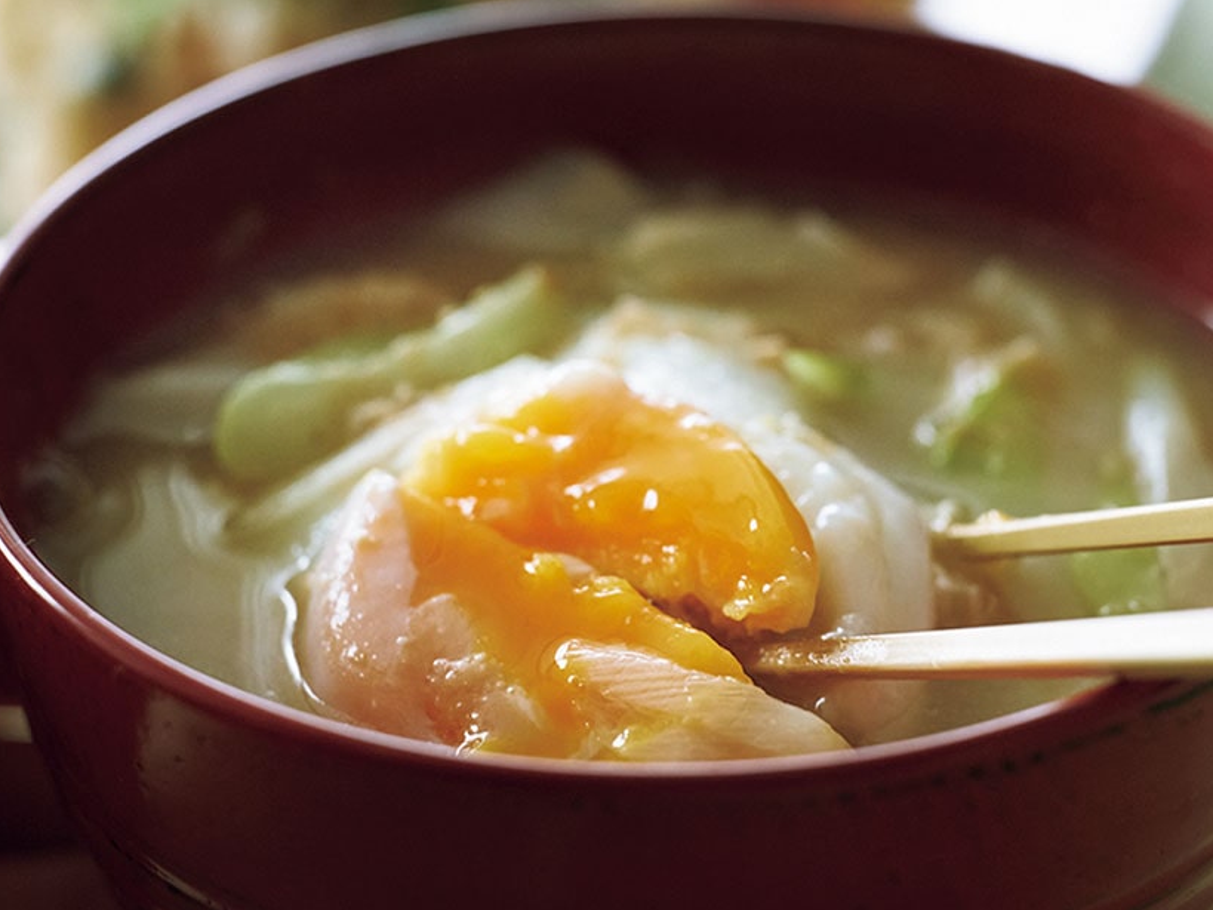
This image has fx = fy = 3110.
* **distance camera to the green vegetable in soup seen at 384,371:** 278 millimeters
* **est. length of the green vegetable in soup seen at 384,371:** 34 millimeters
